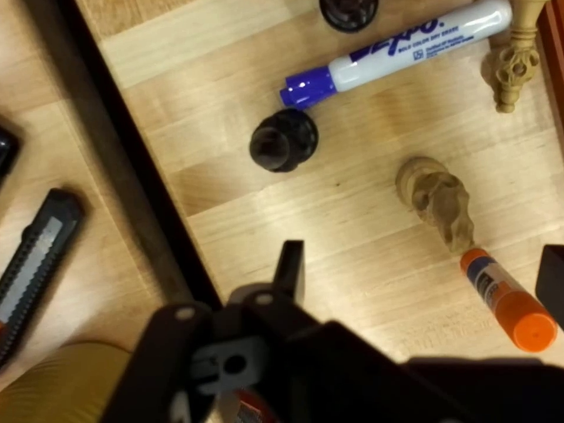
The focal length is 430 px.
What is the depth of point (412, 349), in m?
0.278
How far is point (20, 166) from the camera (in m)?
0.251
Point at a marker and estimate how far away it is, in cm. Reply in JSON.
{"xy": [403, 53], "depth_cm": 21.5}
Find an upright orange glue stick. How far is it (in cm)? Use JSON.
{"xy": [509, 299], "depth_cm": 18.7}
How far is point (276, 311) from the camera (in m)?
0.109
